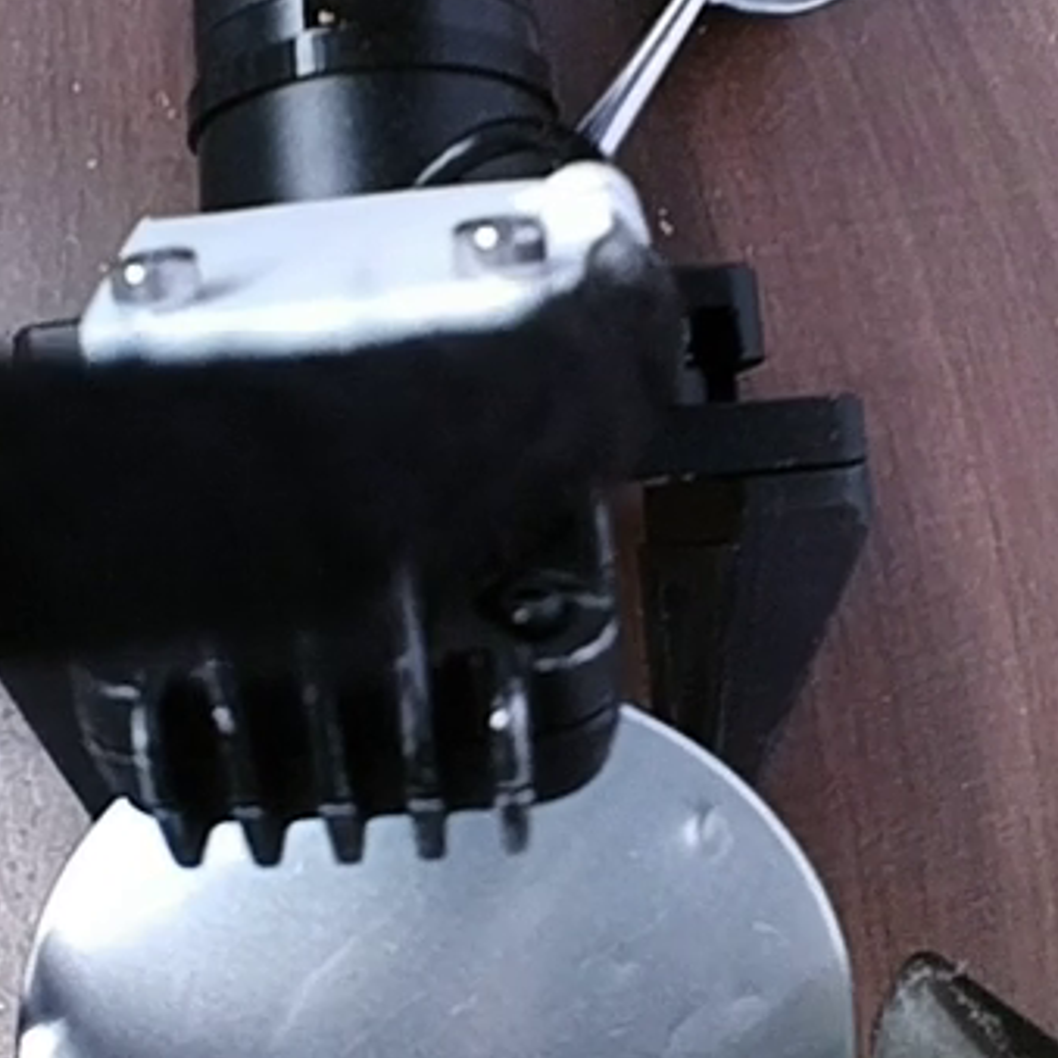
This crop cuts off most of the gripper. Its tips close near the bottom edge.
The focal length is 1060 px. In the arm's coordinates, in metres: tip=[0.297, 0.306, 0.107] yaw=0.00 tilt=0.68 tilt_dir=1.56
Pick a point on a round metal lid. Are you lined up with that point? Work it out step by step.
Round metal lid: pixel (588, 1028)
Where the gripper would land if it went straight down: (422, 1040)
Offset right in the image ≈ 0.015 m
Offset up in the image ≈ 0.001 m
Image right, in the arm's axes = (cos(yaw), sin(yaw)) = (cos(0.00), sin(0.00)) = (1.000, 0.000)
Image up, in the arm's axes = (-sin(yaw), cos(yaw)) = (0.000, 1.000)
Move = offset right × image right + offset up × image up = 0.015 × (1.000, 0.000) + 0.001 × (0.000, 1.000) = (0.015, 0.001) m
Goal = tip + move = (0.297, 0.306) + (0.015, 0.001) = (0.312, 0.307) m
Length of the move = √(0.015² + 0.001²) = 0.015 m
Lined up (within 0.02 m)? 0.015 < 0.02, so yes
